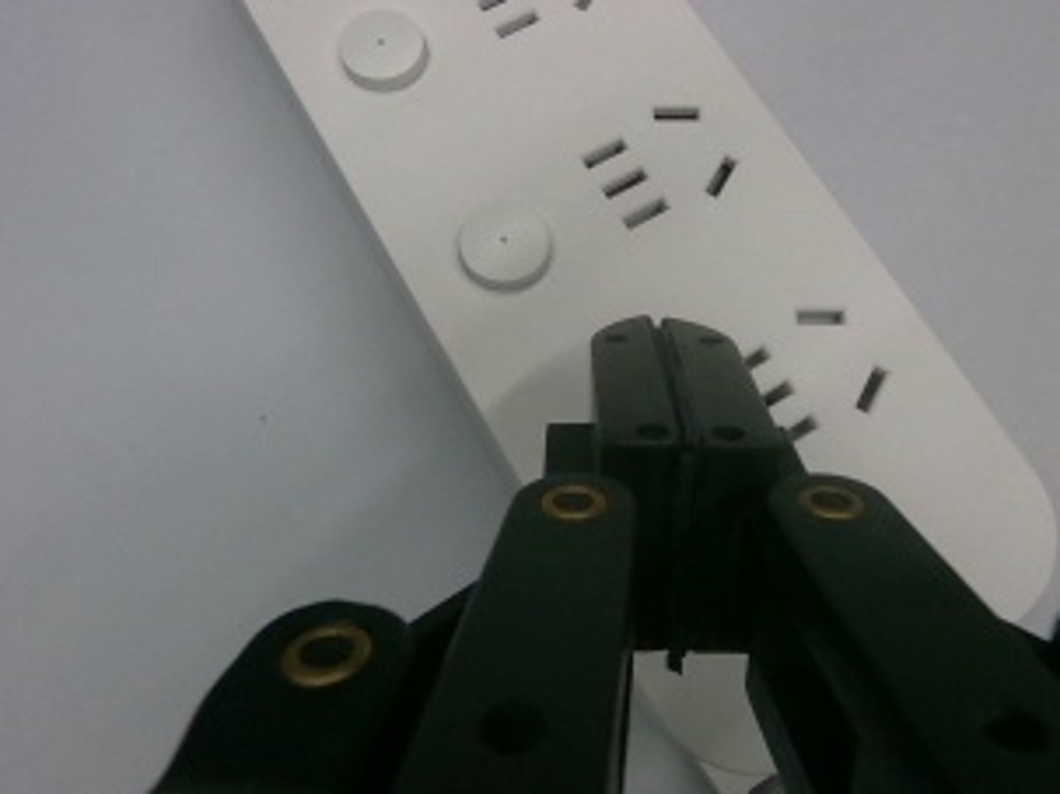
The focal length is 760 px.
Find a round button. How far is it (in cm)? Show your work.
Pixel: (383, 43)
Opposite edges: (341, 50), (428, 50)
Size in the image = 428 − 341 = 87 px
Real size ≈ 1.5 cm
Distance = focal length × real size ÷ size in the image = 760 × 1.5 ÷ 87 = 13.1 cm
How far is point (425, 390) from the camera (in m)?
0.147
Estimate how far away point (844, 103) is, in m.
0.166
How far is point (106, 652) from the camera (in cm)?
13.3
